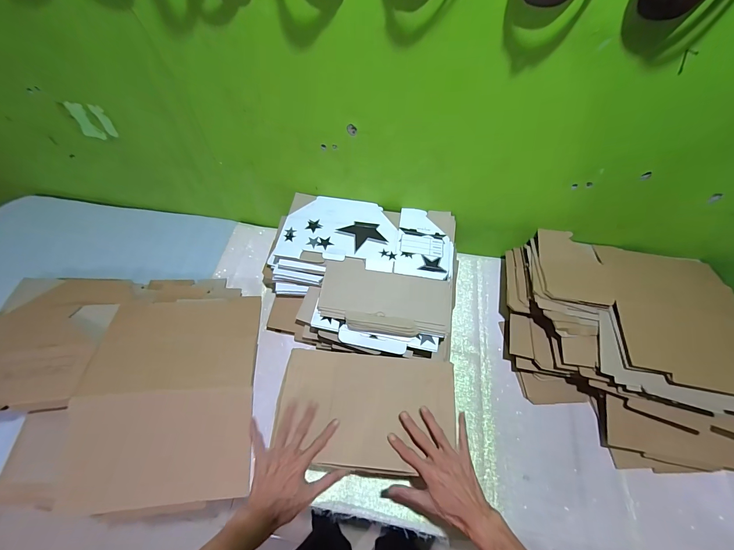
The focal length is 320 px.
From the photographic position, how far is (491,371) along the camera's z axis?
2.425ft

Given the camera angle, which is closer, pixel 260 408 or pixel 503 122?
pixel 503 122

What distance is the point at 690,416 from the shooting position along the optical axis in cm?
60.7

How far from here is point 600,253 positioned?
2.489 feet

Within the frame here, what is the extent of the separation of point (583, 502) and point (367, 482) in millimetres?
407

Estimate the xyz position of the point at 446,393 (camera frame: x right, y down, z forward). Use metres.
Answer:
(0.148, 0.220, 0.603)

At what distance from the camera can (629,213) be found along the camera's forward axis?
704 millimetres

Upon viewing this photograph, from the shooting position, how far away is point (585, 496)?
2.015ft

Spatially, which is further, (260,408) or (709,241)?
(709,241)

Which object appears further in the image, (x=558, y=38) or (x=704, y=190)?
(x=704, y=190)

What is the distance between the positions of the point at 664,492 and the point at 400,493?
53.3 centimetres

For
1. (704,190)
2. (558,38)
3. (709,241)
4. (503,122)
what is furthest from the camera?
(709,241)

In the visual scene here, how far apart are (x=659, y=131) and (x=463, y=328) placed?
1.683 feet

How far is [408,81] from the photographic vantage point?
54.1cm

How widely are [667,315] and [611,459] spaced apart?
311 millimetres

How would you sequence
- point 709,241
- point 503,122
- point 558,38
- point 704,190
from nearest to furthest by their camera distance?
1. point 558,38
2. point 503,122
3. point 704,190
4. point 709,241

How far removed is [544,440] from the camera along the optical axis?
2.153 ft

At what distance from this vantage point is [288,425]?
1.863 ft

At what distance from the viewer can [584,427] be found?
67.3cm

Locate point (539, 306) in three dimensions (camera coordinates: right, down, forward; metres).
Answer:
(0.362, 0.065, 0.680)

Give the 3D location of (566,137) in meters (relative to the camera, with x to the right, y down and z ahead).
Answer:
(0.353, -0.244, 0.575)

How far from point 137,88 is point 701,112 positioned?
1.01 meters

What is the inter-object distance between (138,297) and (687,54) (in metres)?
1.09
